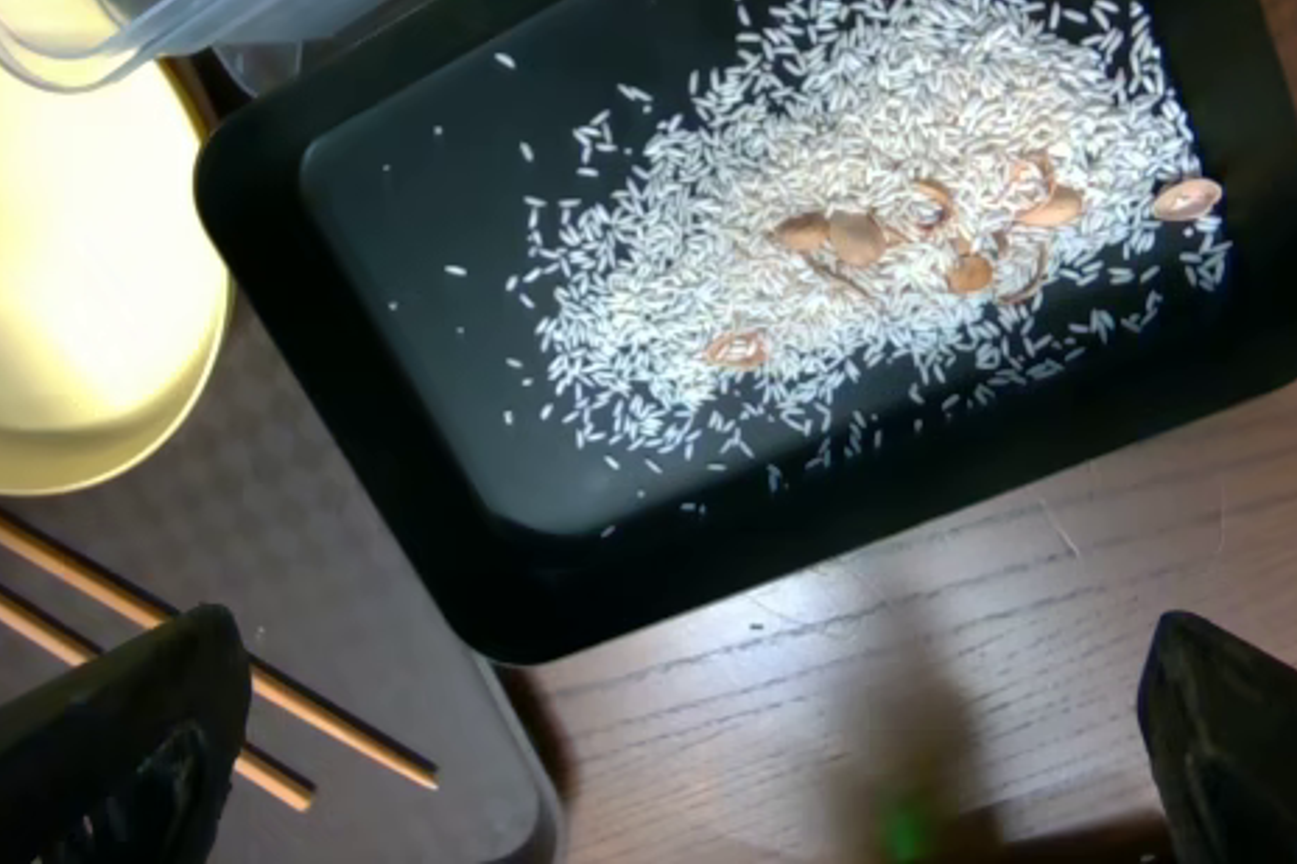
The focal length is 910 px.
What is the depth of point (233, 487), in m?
0.323
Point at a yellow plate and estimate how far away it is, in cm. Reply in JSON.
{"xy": [15, 286], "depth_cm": 30.8}
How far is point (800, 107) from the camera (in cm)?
26.3
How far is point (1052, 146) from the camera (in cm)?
25.8
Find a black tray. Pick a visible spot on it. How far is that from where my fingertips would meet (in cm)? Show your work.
Where the fingertips would meet: pixel (680, 689), depth ~ 9.5 cm
Black tray: pixel (350, 202), depth ~ 28.7 cm
Forward = object depth - fingertip depth = 28.7 - 9.5 = 19.2 cm
Right of the fingertips ~ -10.5 cm
Down from the fingertips ~ -8.4 cm
Distance = sqrt(forward**2 + right**2 + down**2) = sqrt(19.2**2 + (-10.5)**2 + (-8.4)**2) = 23.4 cm
